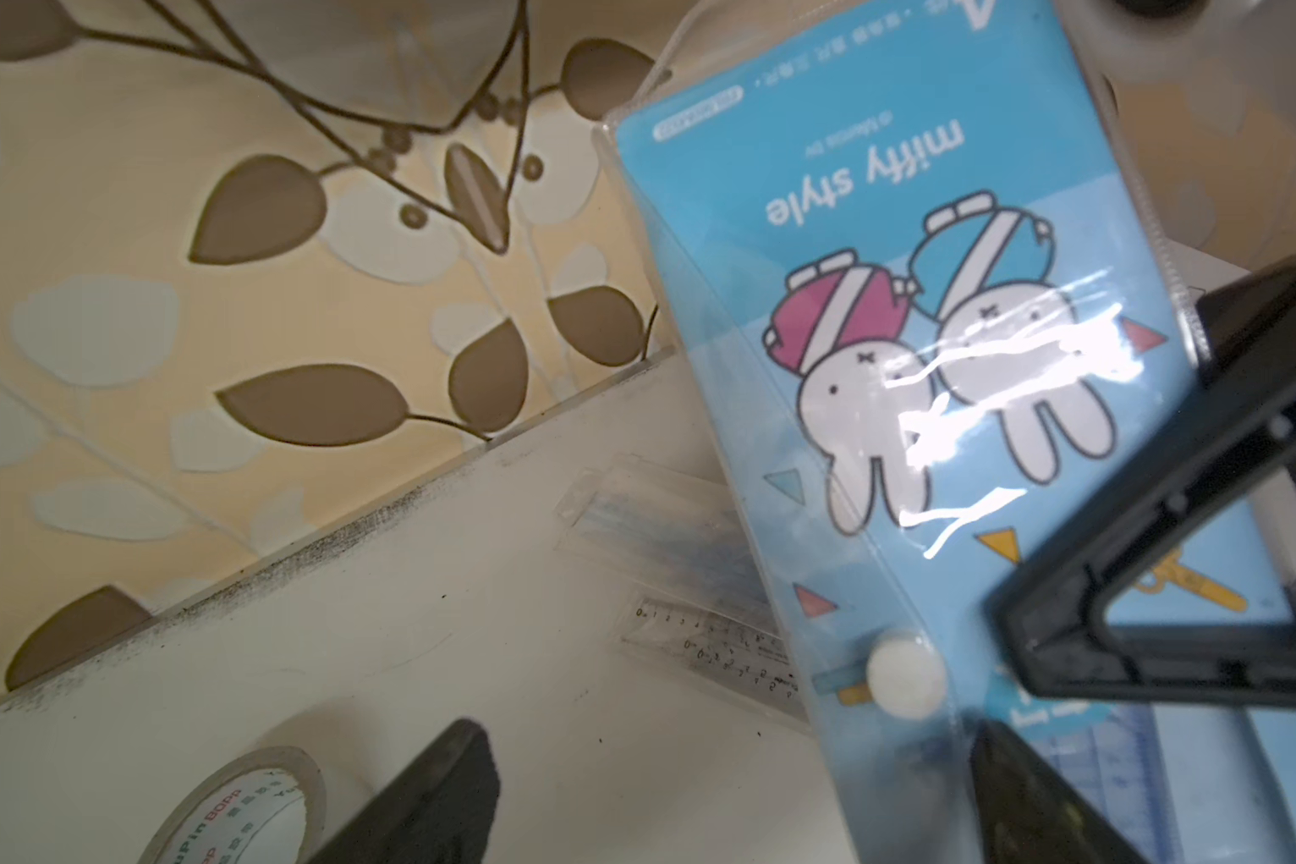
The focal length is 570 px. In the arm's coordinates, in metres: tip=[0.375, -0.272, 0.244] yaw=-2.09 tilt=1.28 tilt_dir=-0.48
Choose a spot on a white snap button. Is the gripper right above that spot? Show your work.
White snap button: at (903, 677)
Where the gripper would land: below the image
Error right in the image ≈ 0.030 m
Error up in the image ≈ 0.008 m
Image right, in the arm's axes = (cos(yaw), sin(yaw)) = (cos(-2.09), sin(-2.09)) = (-0.496, -0.868)
Image up, in the arm's axes = (-sin(yaw), cos(yaw)) = (0.868, -0.496)
Move = error right · image right + error up · image up = 0.030 · (-0.496, -0.868) + 0.008 · (0.868, -0.496) = (-0.008, -0.030) m
Target = tip + move = (0.375, -0.272) + (-0.008, -0.030) = (0.367, -0.302) m
Distance to move = √((-0.008)² + (-0.030)²) = 0.031 m
Lined up (within 0.02 m)? 0.031 ≥ 0.02, so no
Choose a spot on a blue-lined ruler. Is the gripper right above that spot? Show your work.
Blue-lined ruler: at (1123, 766)
Where the gripper would land: below the image
Error right in the image ≈ 0.065 m
Error up in the image ≈ -0.002 m
Image right, in the arm's axes = (cos(yaw), sin(yaw)) = (cos(-2.09), sin(-2.09)) = (-0.496, -0.868)
Image up, in the arm's axes = (-sin(yaw), cos(yaw)) = (0.868, -0.496)
Move = error right · image right + error up · image up = 0.065 · (-0.496, -0.868) + (-0.002) · (0.868, -0.496) = (-0.034, -0.055) m
Target = tip + move = (0.375, -0.272) + (-0.034, -0.055) = (0.341, -0.327) m
Distance to move = √((-0.034)² + (-0.055)²) = 0.065 m
Lined up (within 0.02 m)? 0.065 ≥ 0.02, so no
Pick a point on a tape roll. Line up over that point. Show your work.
Tape roll: at (226, 838)
Where the gripper would land: below the image
Error right in the image ≈ -0.299 m
Error up in the image ≈ 0.043 m
Image right, in the arm's axes = (cos(yaw), sin(yaw)) = (cos(-2.09), sin(-2.09)) = (-0.496, -0.868)
Image up, in the arm's axes = (-sin(yaw), cos(yaw)) = (0.868, -0.496)
Move = error right · image right + error up · image up = -0.299 · (-0.496, -0.868) + 0.043 · (0.868, -0.496) = (0.186, 0.238) m
Target = tip + move = (0.375, -0.272) + (0.186, 0.238) = (0.561, -0.034) m
Distance to move = √(0.186² + 0.238²) = 0.302 m
Already lined up (within 0.02 m)? 0.302 ≥ 0.02, so no
